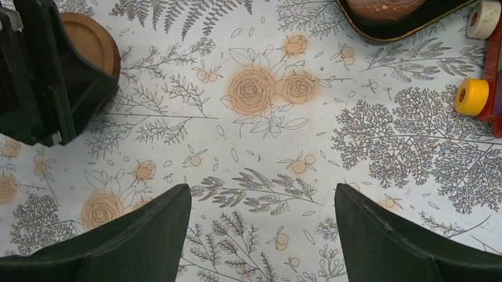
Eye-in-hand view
**If the arm jogs its gripper a bit to the right in the camera image, does that move it away from or toward the yellow wheel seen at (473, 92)? Answer in JSON.**
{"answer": "toward"}

**Which direction, left or right, would a camera pan that heads toward the yellow wheel? Answer in JSON.**
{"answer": "right"}

**Which side of the coaster seen at (93, 40) do I nudge, right or left, so it ends up farther from the middle of the image? Answer in JSON.**
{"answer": "right"}

**Pulling the dark tray seen at (447, 1) toward the side edge of the photo it's closest to: left or right? Answer in JSON.**
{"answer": "right"}

